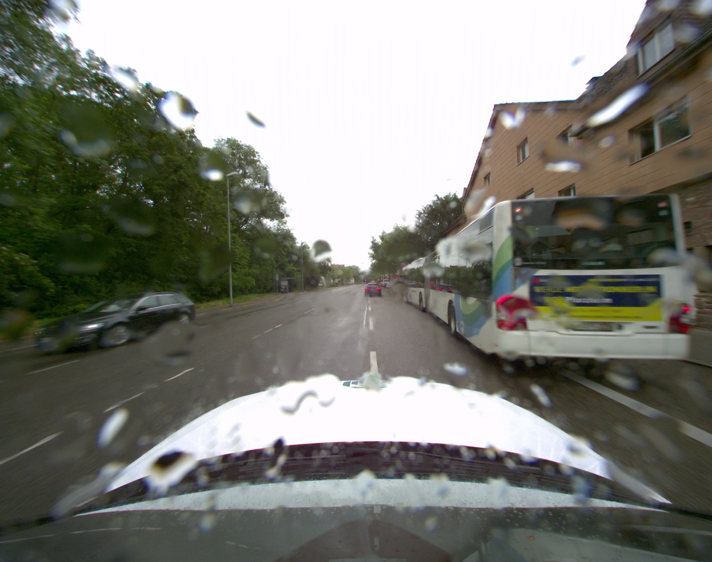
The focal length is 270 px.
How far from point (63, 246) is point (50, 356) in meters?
12.5

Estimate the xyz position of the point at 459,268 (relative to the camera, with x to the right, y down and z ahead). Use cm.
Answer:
(240, -27, 645)

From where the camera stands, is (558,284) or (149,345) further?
(149,345)

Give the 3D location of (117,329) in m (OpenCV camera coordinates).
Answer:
(-6.99, 1.43, 7.63)

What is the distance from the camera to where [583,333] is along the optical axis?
3768 millimetres

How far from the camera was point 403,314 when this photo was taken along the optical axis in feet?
39.5

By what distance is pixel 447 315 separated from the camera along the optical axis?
7725mm

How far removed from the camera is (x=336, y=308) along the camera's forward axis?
48.5 feet

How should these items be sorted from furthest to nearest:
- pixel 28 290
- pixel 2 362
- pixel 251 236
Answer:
1. pixel 251 236
2. pixel 28 290
3. pixel 2 362

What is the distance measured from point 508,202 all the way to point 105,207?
58.6 feet

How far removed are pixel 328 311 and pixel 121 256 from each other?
1242 centimetres

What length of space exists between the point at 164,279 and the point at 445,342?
23032 mm

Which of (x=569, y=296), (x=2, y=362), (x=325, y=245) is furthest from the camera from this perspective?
(x=325, y=245)

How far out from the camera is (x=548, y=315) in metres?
3.86

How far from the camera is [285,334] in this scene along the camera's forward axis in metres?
7.43

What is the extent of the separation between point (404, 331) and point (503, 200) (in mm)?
4772

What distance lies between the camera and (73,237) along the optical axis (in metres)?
12.3

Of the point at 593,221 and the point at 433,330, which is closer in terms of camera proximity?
the point at 593,221

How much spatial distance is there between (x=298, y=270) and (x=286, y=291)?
12.6 metres

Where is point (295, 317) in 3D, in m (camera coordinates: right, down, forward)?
(-2.76, 1.58, 11.33)

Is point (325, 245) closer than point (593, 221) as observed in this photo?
No

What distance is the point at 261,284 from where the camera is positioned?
40.6 meters

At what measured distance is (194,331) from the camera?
864cm
